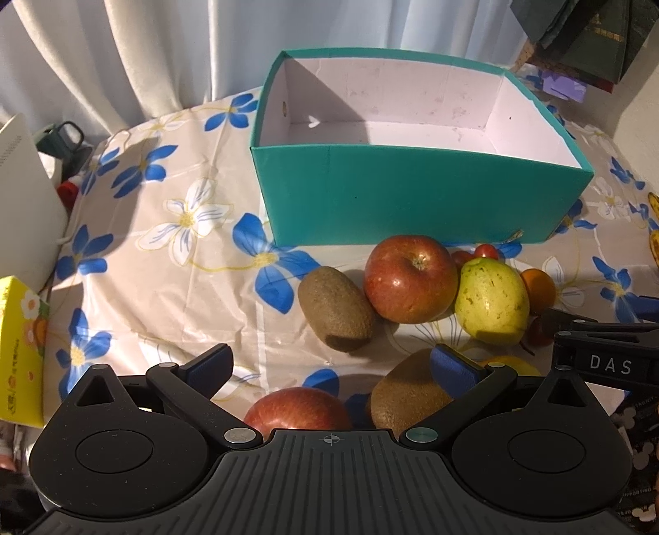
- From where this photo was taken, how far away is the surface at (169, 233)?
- roughly 285 millimetres
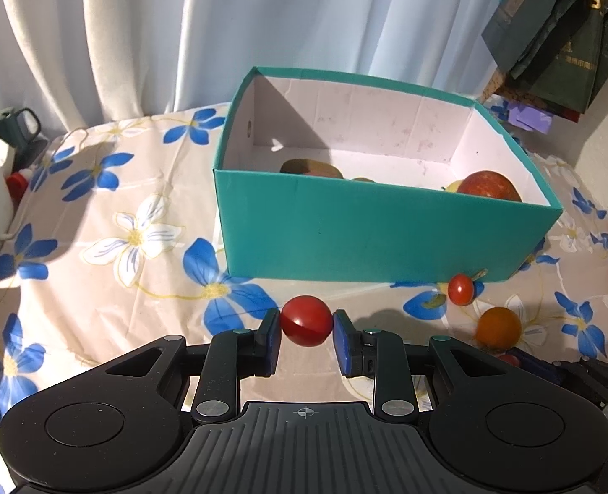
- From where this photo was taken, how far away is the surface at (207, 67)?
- roughly 400 millimetres
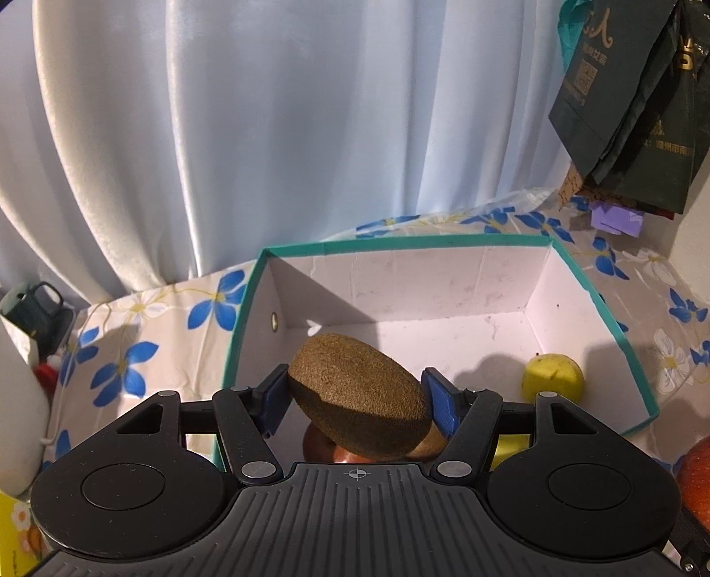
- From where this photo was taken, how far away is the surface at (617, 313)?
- roughly 343 millimetres
